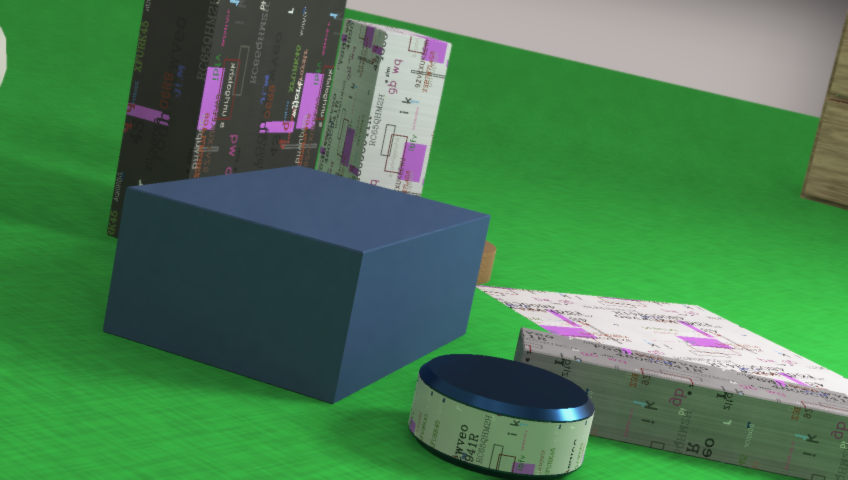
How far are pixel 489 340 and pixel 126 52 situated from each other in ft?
5.022

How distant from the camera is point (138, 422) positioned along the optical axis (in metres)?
0.603

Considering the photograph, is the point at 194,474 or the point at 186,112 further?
the point at 186,112

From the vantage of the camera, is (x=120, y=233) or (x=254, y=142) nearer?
(x=120, y=233)

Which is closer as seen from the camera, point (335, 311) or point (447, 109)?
point (335, 311)

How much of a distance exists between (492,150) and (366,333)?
125.1 centimetres

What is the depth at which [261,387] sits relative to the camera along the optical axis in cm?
68.5

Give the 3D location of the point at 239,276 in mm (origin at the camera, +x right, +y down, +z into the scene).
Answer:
(-92, 18, 691)

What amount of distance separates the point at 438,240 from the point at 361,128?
1.143 ft

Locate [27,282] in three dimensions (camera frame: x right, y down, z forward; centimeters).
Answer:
(-22.5, 2.4, 78.7)

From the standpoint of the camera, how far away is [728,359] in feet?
3.125

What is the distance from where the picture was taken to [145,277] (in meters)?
0.710

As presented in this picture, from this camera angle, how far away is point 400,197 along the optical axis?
85.3cm

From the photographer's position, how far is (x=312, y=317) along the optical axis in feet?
2.229

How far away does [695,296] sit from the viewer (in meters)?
1.159

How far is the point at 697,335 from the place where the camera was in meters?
1.009

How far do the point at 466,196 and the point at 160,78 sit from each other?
23.11 inches
